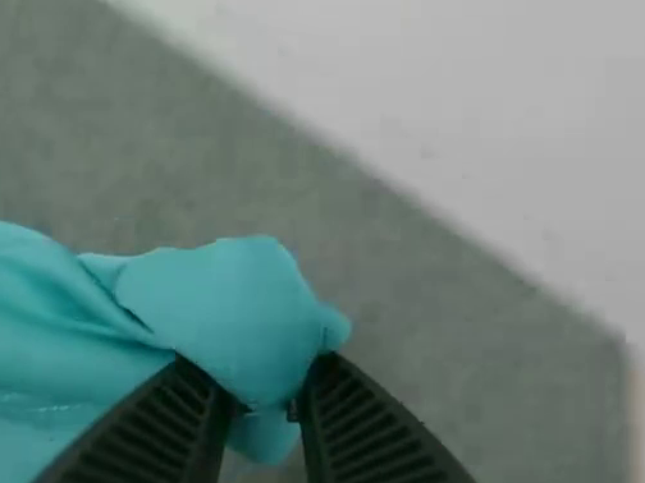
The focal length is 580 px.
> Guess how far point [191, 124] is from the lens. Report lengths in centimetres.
51.0 cm from the camera.
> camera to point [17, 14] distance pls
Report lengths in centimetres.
That's 46.9 cm.
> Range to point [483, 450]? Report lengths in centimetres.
50.9 cm, roughly.
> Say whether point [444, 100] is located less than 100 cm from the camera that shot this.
Yes
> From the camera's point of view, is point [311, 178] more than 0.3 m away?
Yes
